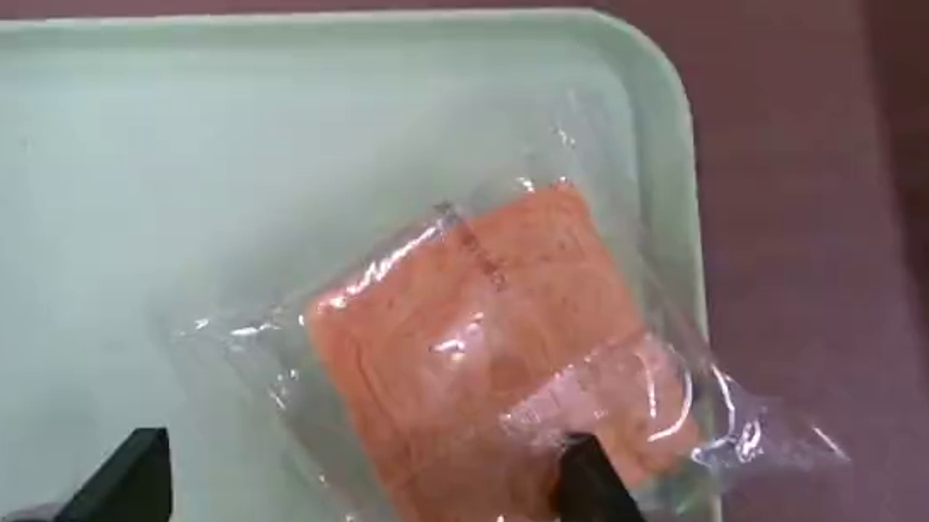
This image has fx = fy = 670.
[request] How far forward is the white plate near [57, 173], measured from the fingertips along where the gripper points?
Options: 3.0 centimetres | 1.7 centimetres | 5.3 centimetres | 9.5 centimetres
[reply] 5.3 centimetres
[request] What horizontal-and-vertical displacement aligns the gripper with the white plate?
Options: right by 9.9 centimetres, then down by 6.1 centimetres | left by 9.9 centimetres, then up by 6.1 centimetres | left by 9.9 centimetres, then down by 6.1 centimetres | right by 9.9 centimetres, then up by 6.1 centimetres
[reply] left by 9.9 centimetres, then up by 6.1 centimetres
